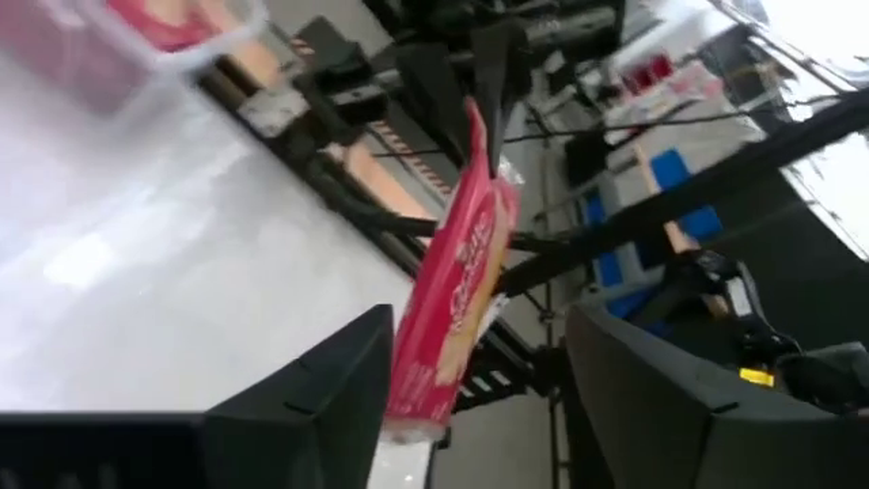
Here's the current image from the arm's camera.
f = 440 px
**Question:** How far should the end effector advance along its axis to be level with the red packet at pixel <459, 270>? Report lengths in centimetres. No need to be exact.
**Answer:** 9 centimetres

